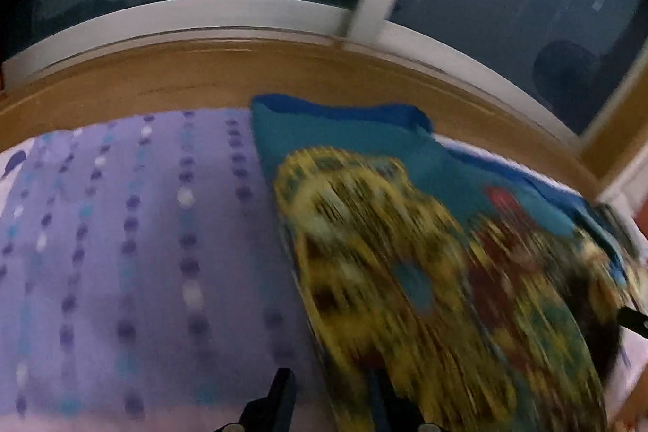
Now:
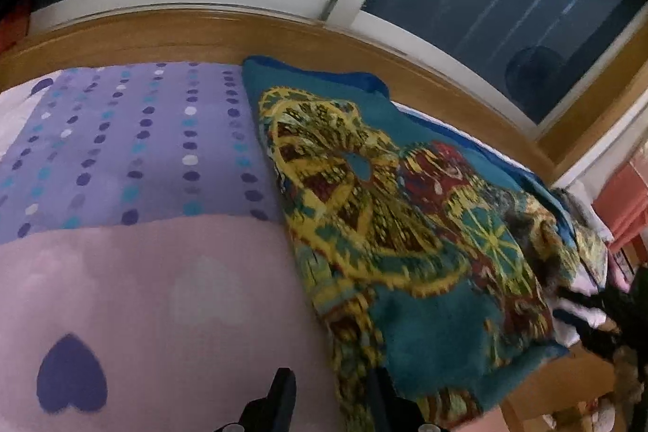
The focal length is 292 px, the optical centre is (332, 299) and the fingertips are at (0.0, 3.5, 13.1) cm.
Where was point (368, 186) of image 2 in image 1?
[431, 324]
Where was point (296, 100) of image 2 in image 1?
[325, 174]
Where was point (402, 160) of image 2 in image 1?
[466, 252]
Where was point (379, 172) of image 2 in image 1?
[443, 288]
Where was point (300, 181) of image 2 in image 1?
[345, 359]
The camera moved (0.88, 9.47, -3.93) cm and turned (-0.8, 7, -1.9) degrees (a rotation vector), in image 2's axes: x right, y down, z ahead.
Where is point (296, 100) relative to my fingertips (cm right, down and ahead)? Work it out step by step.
Match in image 1: (325, 174)
Lens distortion: too large to triangulate
Depth ≈ 21.7 cm
Right of the camera ≈ -3.2 cm
Down from the camera ≈ -17.9 cm
From the fingertips = (right, down, depth) - fingertips = (-3.2, -17.9, 21.7) - (0.0, 3.5, 13.1) = (-3.2, -21.4, 8.6) cm
Between the fingers? no
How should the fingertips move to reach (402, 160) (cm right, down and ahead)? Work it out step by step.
Match in image 1: (466, 252)
Lens distortion: too large to triangulate
Depth ≈ 23.9 cm
Right of the camera ≈ 6.4 cm
Down from the camera ≈ -12.6 cm
From the fingertips = (right, down, depth) - fingertips = (6.4, -12.6, 23.9) - (0.0, 3.5, 13.1) = (6.4, -16.1, 10.8) cm
Between the fingers? no
